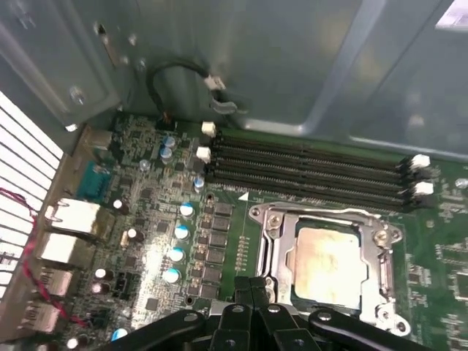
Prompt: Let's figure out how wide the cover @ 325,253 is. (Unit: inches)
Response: It measures about 1.9in.

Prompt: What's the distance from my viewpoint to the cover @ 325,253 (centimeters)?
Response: Looks like 17.8cm.

